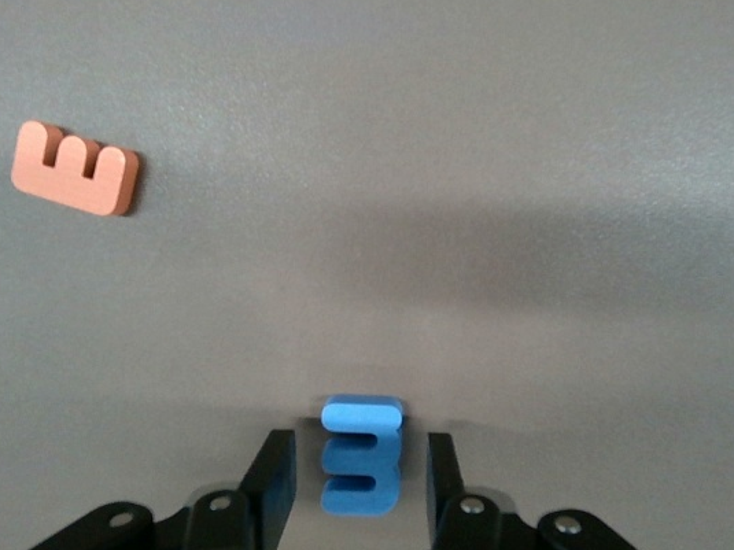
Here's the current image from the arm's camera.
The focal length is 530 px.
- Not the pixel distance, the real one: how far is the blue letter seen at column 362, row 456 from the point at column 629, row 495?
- About 8.7cm
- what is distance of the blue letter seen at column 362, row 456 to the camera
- About 16.1cm
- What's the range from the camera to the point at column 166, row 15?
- About 15.3cm
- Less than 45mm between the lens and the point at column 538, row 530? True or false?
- False
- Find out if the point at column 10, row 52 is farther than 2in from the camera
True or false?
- True
